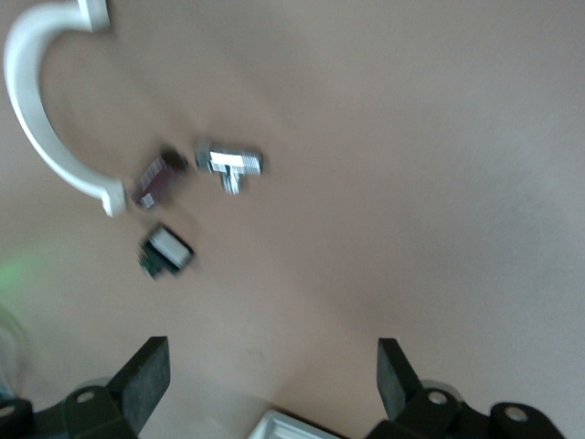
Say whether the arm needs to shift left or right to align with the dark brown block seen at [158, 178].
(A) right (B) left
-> B
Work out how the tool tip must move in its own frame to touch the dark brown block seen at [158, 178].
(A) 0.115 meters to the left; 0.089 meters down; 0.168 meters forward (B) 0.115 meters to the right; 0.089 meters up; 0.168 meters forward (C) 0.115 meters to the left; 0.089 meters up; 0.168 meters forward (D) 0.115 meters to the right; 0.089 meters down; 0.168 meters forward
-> C
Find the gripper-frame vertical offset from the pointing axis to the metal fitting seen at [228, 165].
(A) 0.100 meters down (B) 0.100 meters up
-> B
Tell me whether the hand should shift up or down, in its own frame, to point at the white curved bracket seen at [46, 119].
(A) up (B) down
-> A
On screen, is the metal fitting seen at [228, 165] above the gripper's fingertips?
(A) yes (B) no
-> A
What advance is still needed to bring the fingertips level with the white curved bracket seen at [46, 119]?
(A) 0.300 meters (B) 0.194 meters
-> B
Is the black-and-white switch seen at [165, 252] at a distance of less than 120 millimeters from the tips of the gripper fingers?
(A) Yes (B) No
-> B
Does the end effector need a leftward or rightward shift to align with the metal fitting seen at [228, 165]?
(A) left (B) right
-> A
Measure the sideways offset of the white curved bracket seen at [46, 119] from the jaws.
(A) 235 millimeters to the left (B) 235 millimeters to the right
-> A
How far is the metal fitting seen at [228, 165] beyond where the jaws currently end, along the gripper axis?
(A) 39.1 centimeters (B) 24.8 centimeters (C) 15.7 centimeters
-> C
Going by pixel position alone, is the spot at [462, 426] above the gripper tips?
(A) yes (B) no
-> B
